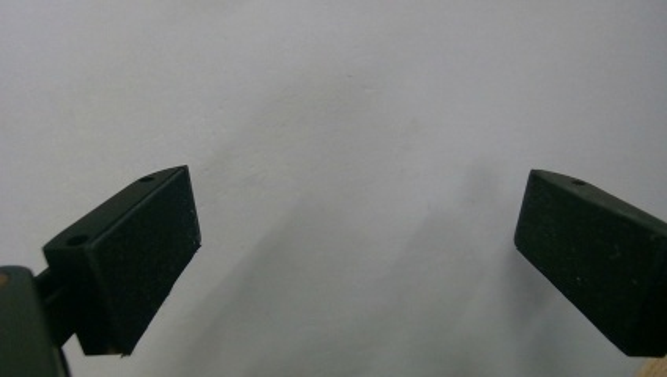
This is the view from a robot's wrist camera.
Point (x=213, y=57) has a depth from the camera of 0.16 m.
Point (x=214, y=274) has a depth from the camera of 0.12 m.
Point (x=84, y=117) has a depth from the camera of 0.16 m.
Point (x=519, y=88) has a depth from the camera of 0.13 m.
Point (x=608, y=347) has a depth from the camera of 0.10 m.
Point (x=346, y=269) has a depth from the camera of 0.12 m.
